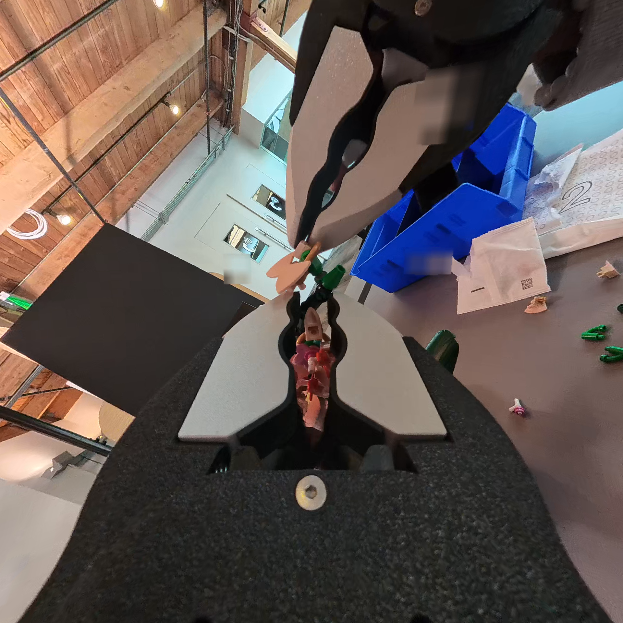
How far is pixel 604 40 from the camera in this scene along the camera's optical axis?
0.452 ft

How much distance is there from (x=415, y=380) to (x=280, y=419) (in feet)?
0.133

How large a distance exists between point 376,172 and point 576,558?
0.842 ft

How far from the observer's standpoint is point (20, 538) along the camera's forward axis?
3.346 m

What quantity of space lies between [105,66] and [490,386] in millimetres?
4354

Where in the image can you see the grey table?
[539, 472]

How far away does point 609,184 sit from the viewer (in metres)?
0.268

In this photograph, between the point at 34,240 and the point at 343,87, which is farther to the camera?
the point at 34,240

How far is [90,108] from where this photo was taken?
9.043 feet

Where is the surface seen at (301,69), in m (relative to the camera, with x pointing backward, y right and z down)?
(-0.116, -0.005, -0.108)

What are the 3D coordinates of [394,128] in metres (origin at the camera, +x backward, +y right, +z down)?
(-0.110, 0.035, -0.077)

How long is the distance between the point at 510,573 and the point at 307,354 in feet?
0.315

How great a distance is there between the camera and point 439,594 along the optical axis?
1.51 inches

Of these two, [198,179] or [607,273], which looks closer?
[607,273]

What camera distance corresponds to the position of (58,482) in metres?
3.816

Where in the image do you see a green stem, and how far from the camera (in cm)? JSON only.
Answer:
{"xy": [332, 273], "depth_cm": 11.9}

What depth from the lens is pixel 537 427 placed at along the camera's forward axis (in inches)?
8.44

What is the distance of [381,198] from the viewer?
0.116 m

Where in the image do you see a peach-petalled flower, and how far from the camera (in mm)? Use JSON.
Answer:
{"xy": [288, 269], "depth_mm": 123}

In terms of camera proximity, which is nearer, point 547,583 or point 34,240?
point 547,583
